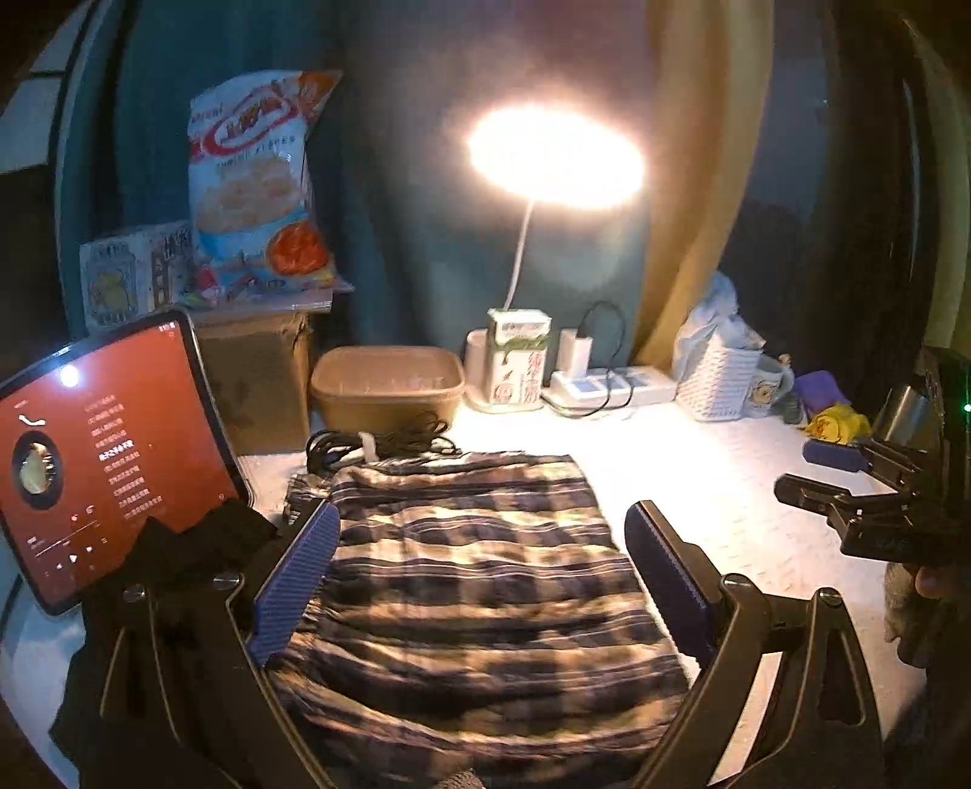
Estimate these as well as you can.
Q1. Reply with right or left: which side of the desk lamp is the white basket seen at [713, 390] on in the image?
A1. right

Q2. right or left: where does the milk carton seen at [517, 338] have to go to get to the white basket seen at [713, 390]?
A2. right

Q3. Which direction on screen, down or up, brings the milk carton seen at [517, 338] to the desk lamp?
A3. up

